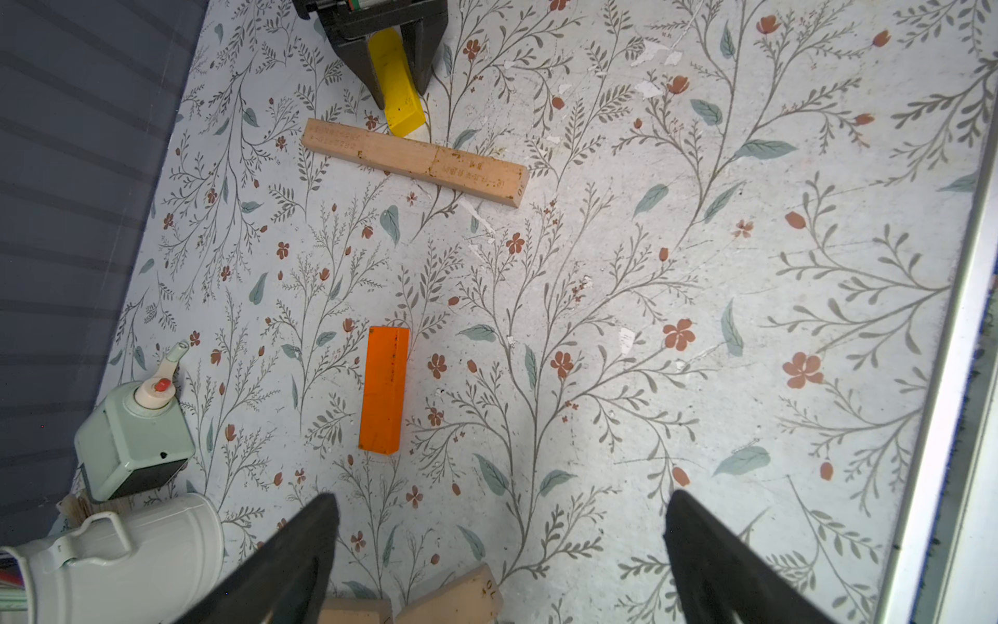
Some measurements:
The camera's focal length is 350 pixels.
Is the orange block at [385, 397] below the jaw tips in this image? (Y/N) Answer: N
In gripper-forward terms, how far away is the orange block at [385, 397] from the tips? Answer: 145 mm
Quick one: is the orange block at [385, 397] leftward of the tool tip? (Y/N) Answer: Y
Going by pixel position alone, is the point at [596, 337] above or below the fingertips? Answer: above
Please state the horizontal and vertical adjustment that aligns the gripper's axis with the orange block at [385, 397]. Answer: left: 85 mm, down: 86 mm
